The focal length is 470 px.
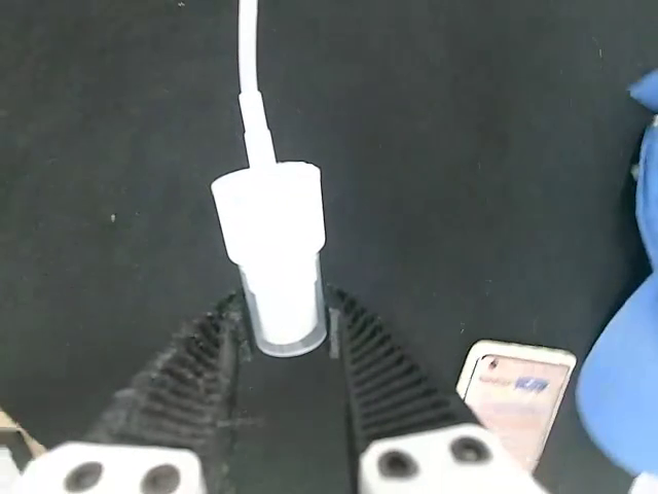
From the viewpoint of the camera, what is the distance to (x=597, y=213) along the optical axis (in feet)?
0.891

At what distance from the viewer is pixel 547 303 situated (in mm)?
275

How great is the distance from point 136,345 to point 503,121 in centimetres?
20.4

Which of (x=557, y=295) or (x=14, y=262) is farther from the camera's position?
(x=557, y=295)

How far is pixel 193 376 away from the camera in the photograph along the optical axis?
3.86 inches

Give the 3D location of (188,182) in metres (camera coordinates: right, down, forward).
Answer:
(-0.056, -0.024, 0.192)

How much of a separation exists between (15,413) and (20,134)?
11.3cm

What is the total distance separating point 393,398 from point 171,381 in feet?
0.149

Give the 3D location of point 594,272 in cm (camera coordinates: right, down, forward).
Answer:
(16.3, 1.8, 28.2)

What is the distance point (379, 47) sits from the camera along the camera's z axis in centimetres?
20.7

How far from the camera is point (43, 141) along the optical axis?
172 millimetres

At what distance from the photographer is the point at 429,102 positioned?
0.221m

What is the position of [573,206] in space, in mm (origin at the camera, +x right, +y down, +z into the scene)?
(141, -20, 264)

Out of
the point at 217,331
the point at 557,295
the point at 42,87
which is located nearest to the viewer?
the point at 217,331

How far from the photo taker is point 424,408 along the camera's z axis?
9.2 cm

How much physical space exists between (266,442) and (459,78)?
0.658ft

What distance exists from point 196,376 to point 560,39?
0.241 metres

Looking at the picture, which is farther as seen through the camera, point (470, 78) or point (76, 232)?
point (470, 78)

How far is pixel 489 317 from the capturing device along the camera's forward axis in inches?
10.36

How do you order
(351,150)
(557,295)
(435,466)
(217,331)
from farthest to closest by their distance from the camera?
(557,295) > (351,150) > (217,331) > (435,466)

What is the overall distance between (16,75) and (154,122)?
0.156 ft

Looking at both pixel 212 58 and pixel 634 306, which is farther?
pixel 634 306

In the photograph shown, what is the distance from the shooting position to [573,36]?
0.239m
